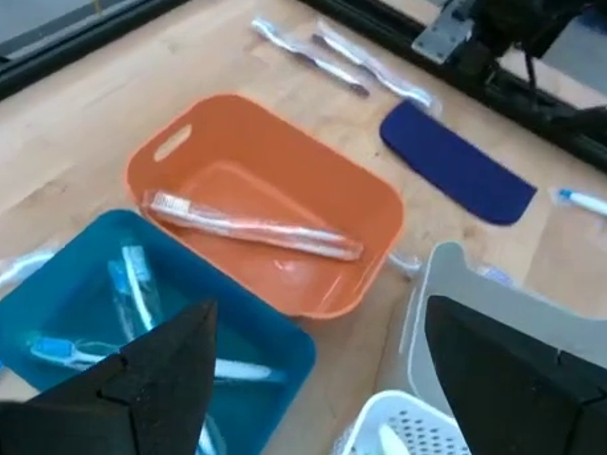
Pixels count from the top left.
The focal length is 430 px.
Taken left-right from the claw, the blue tray at pixel (60, 305) is located 17.2 centimetres to the left.
The gripper's remaining advance to be level with the blue tray at pixel (60, 305) is 18.0 centimetres.
